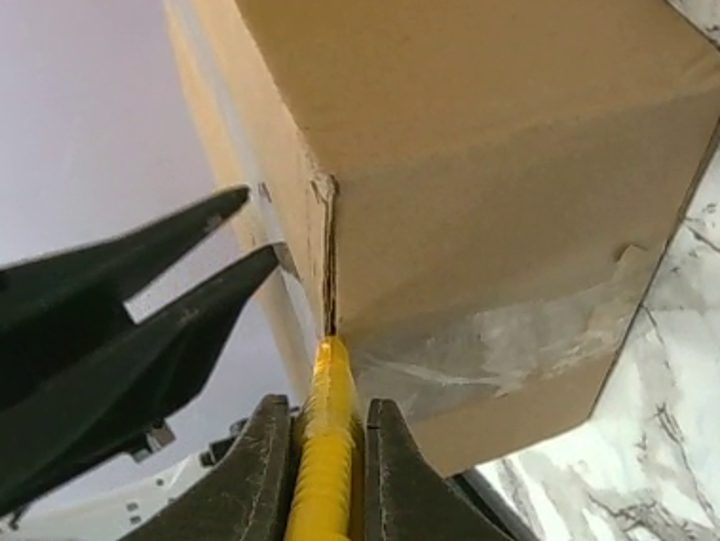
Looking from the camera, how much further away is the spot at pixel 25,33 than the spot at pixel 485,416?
48.4 cm
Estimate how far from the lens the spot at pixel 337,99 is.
16.6 cm
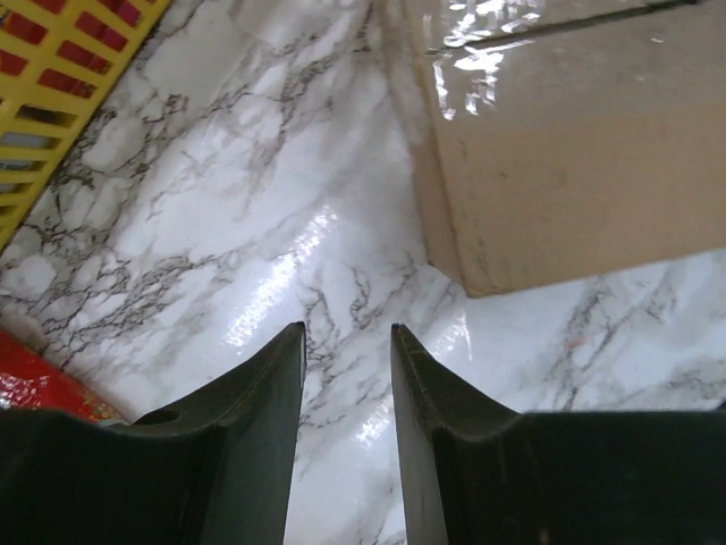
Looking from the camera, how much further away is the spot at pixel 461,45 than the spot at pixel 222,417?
6.7 cm
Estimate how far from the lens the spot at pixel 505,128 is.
14.3 cm
